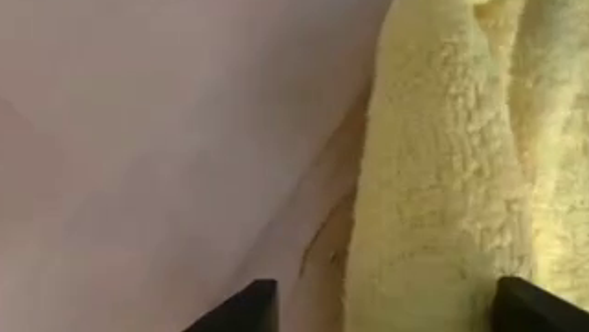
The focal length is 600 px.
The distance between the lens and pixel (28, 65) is 127mm.
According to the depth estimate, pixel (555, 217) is 139mm from the camera.
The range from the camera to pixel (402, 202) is 116mm.
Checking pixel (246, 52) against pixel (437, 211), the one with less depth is pixel (437, 211).
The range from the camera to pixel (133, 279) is 121mm.
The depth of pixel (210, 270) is 126mm.
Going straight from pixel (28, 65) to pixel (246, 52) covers 46mm.
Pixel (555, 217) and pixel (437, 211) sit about 44mm from each other.
